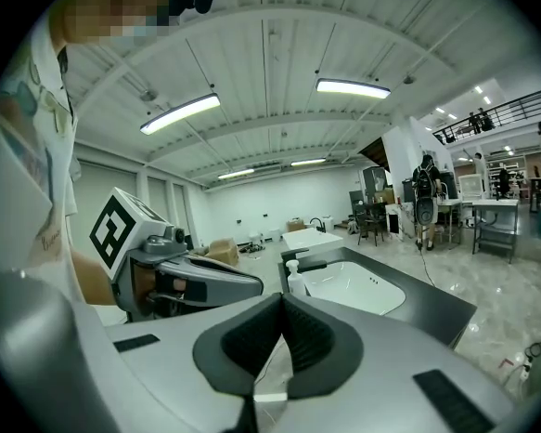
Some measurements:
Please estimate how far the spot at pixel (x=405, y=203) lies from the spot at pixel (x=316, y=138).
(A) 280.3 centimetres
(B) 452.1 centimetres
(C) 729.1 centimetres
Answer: A
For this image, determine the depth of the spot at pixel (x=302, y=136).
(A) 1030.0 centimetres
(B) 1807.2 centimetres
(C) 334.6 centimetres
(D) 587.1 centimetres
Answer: C
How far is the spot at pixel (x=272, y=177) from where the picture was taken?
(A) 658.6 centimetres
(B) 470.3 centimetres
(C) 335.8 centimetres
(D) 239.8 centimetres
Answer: B
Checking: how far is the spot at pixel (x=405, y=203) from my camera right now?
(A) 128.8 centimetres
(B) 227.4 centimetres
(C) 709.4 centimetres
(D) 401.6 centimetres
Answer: B
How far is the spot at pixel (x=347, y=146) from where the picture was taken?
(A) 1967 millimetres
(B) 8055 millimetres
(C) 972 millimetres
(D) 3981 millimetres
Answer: D
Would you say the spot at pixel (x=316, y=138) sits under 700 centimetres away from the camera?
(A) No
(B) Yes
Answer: B
